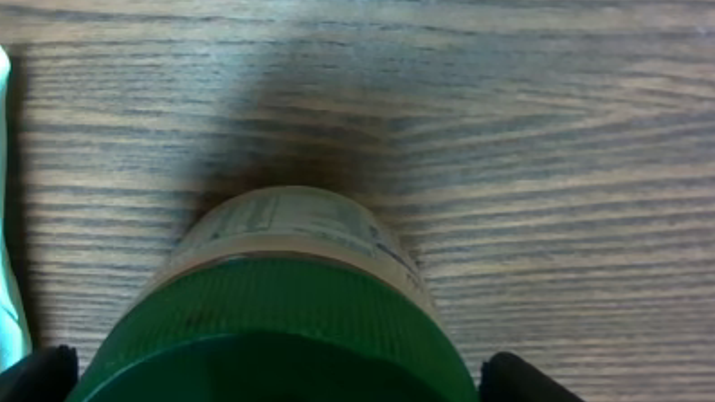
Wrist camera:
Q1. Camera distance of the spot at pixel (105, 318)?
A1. Estimated at 15.4 centimetres.

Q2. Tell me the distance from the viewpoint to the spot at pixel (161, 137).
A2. The camera is 14.5 centimetres from the spot at pixel (161, 137).

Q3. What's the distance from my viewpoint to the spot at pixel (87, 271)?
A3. About 15.1 centimetres from the camera.

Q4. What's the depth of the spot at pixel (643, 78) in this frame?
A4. I'd estimate 15.1 centimetres.

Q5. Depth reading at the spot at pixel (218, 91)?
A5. About 14.4 centimetres.

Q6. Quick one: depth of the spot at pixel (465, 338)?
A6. 16.3 centimetres, roughly.

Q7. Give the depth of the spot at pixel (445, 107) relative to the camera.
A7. Maybe 14.9 centimetres.

